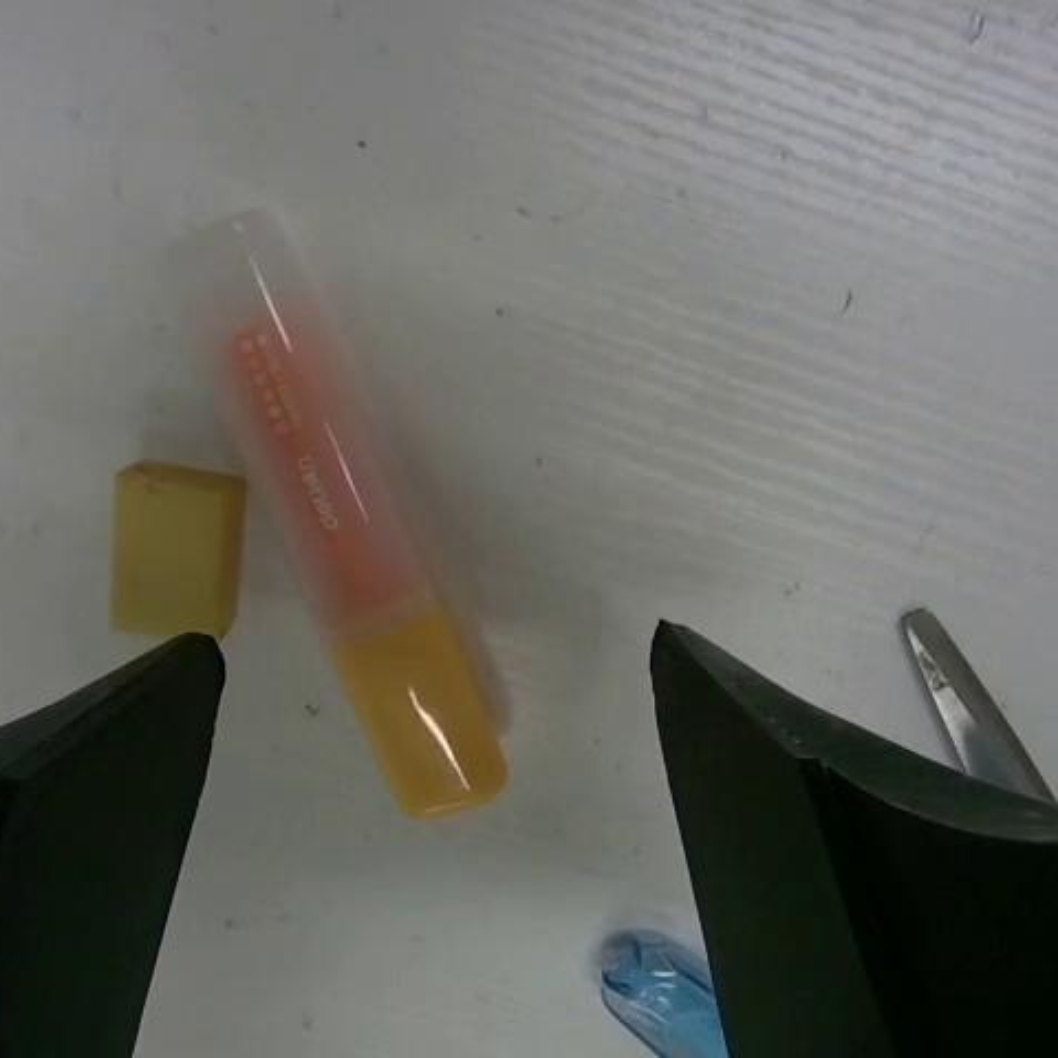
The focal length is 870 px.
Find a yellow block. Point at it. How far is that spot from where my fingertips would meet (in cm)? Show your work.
Where the fingertips would meet: at (434, 647), depth ≈ 14.9 cm
Yellow block: at (179, 516), depth ≈ 16.3 cm
Ahead = object depth − fingertip depth = 16.3 − 14.9 = 1.4 cm
Right of the fingertips ≈ -4.8 cm
Down from the fingertips ≈ -2.3 cm
Distance = √(ahead² + right² + down²) = √(1.4² + (-4.8)² + (-2.3)²) = 5.5 cm
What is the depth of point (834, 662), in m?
0.172
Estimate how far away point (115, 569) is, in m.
0.167
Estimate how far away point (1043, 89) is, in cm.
13.9
